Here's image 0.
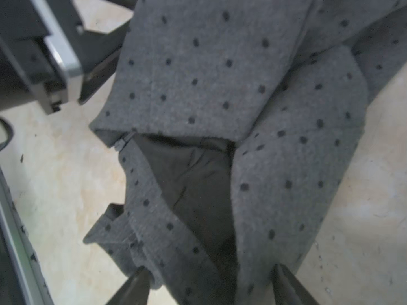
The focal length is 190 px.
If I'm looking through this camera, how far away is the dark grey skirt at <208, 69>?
About 106 millimetres
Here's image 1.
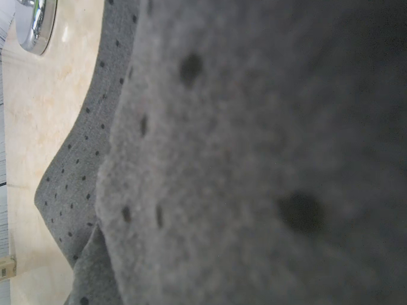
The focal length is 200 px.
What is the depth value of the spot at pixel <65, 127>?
About 251 millimetres
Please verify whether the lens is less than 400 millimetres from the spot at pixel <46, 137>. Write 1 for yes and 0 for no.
1
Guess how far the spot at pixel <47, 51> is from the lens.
About 287 millimetres
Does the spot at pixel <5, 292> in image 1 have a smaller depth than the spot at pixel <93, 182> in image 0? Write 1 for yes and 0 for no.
0
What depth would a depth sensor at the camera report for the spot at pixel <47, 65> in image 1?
About 290 millimetres
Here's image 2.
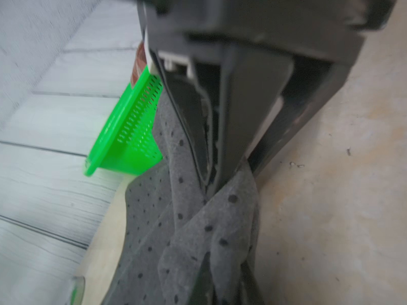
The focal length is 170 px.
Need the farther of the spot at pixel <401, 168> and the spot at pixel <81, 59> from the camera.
The spot at pixel <81, 59>
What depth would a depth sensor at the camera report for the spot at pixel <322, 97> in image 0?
About 103 millimetres
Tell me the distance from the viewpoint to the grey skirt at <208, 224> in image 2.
About 88 millimetres
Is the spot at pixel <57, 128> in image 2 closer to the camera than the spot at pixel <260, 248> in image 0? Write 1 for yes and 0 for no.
0
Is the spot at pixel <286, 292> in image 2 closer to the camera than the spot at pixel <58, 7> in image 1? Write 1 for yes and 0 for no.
1
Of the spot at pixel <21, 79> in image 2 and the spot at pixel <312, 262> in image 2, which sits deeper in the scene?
The spot at pixel <21, 79> in image 2
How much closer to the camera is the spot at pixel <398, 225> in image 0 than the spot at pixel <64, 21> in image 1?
133 millimetres
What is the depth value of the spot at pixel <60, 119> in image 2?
About 463 millimetres
